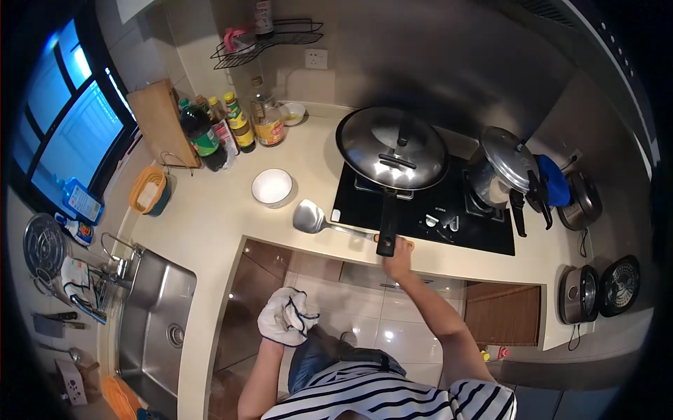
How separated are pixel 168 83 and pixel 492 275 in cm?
129.6

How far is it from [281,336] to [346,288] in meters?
1.012

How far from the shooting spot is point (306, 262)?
1.390m

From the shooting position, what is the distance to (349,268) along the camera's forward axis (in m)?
1.408

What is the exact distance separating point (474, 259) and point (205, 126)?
1.039m

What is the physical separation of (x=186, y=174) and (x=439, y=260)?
40.16 inches

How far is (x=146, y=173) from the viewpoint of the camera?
635 mm

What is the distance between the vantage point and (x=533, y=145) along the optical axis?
0.560 meters

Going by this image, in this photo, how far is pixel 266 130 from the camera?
27.49 inches

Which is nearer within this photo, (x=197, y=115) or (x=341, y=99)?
(x=197, y=115)

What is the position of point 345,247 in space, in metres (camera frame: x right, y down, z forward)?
(0.026, 0.097, 0.635)

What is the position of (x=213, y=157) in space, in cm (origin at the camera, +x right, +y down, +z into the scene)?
(-46.1, -21.5, 69.4)

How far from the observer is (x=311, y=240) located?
64.0 cm

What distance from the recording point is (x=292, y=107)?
2.676 ft

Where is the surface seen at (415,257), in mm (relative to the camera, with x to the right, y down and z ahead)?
(243, 132, 622)

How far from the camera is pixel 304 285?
1.345 metres

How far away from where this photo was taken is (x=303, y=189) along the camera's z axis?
0.702m

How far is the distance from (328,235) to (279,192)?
0.204 m

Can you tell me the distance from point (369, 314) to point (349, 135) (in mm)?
1089
